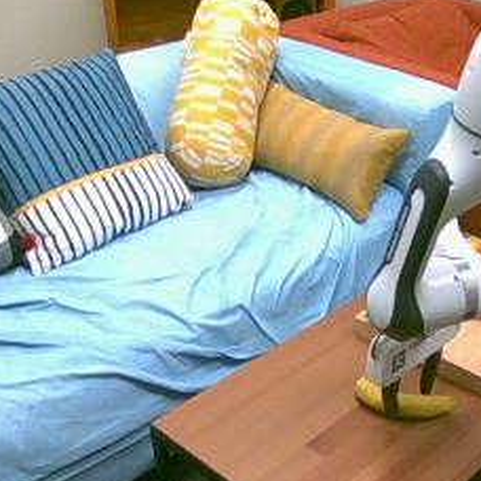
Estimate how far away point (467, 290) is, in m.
1.10
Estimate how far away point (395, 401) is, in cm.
129.9
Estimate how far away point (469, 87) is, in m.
0.94
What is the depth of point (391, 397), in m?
1.30
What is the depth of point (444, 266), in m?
1.10
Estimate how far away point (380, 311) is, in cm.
109.8
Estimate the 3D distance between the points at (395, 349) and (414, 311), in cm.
16.9
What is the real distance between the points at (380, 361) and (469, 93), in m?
0.42
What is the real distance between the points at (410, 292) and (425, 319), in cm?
4.3
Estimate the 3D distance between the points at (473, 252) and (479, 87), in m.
0.27
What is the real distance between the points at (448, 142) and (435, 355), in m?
0.44
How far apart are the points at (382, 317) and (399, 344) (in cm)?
13.9
